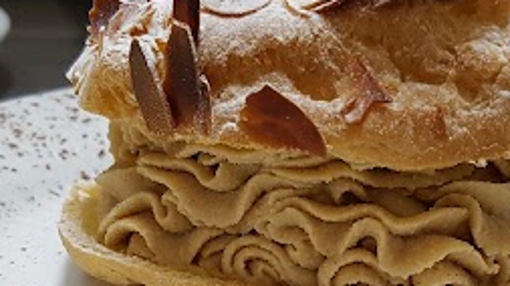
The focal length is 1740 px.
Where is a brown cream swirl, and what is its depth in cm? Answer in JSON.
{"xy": [361, 216], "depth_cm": 31.1}
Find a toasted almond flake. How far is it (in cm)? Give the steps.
Position in the image: (182, 77)
Opposite edges: (178, 21), (186, 127)
Apparent size = sqrt((186 - 178)**2 + (127 - 21)**2) = 106 px
Actual size ~ 1.8 cm
Depth = focal length * actual size / apparent size = 1740 * 1.8 / 106 = 29.5 cm
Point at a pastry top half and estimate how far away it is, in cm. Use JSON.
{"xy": [386, 43], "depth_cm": 30.0}
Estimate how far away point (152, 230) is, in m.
0.329
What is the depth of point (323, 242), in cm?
31.2
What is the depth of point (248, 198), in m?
0.316
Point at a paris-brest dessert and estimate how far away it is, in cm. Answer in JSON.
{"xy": [367, 129], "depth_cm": 29.4}
